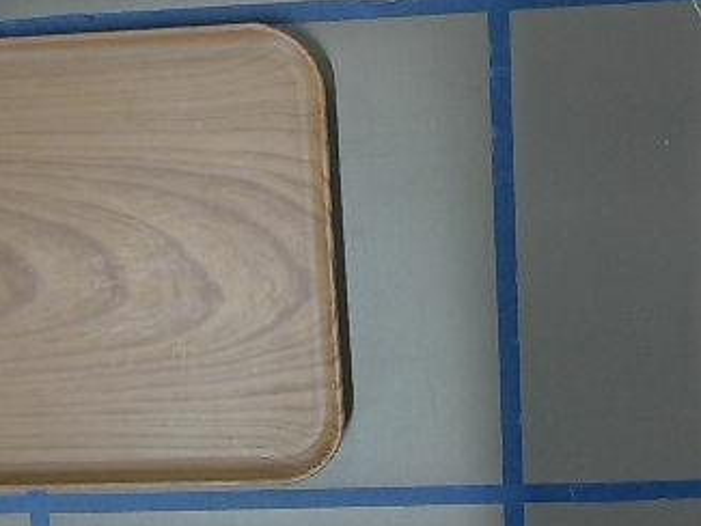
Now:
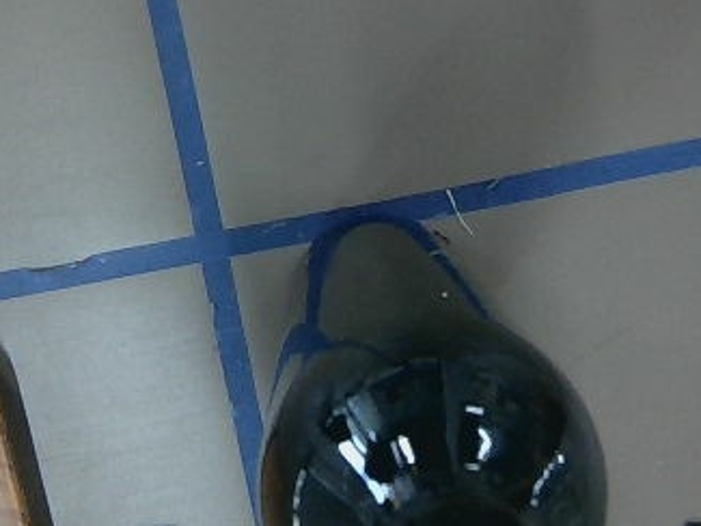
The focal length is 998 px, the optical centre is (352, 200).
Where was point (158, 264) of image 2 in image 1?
[456, 8]
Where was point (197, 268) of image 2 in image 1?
[484, 15]
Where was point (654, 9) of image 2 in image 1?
out of view
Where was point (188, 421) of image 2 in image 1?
[457, 135]
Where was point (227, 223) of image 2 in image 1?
out of view
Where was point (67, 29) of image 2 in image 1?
out of view
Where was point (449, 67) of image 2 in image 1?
out of view
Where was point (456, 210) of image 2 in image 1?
out of view
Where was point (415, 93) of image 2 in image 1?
out of view
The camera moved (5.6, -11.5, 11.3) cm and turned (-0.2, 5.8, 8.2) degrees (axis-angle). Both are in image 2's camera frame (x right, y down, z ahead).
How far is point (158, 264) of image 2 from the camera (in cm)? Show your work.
Match in image 1: (456, 8)
Lens distortion: small
With the camera's turn undone = (456, 8) rotated by (0.2, -5.8, -8.2) degrees = (326, 0)
Disparity in y = 0 - 264 = -264 px
Pixels from centre = 0 - 200 = -200 px
Depth = (focal length * move down - pixels from centre * move ahead) / disparity = (998 * (-11.5) - (-200) * 11.3) / (-264) = (-11477 - (-2260)) / (-264) = -9217 / (-264) = 34.9 cm
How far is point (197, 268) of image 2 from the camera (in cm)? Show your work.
Match in image 1: (484, 15)
Lens distortion: small
With the camera's turn undone = (484, 15) rotated by (0.2, -5.8, -8.2) degrees = (355, 3)
Disparity in y = 3 - 268 = -265 px
Pixels from centre = 3 - 200 = -197 px
Depth = (focal length * move down - pixels from centre * move ahead) / disparity = (998 * (-11.5) - (-197) * 11.3) / (-265) = (-11477 - (-2226.1)) / (-265) = -9250.9 / (-265) = 34.9 cm
